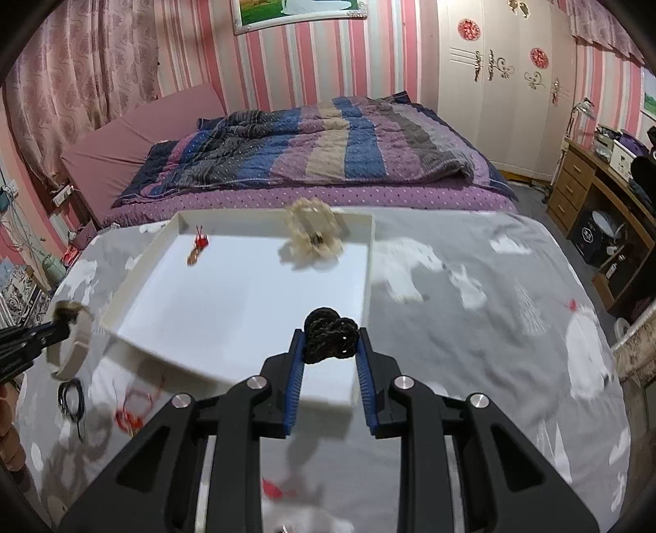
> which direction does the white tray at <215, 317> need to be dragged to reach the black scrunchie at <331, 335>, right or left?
right
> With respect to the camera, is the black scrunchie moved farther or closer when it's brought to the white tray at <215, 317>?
farther
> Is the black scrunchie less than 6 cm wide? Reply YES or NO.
YES
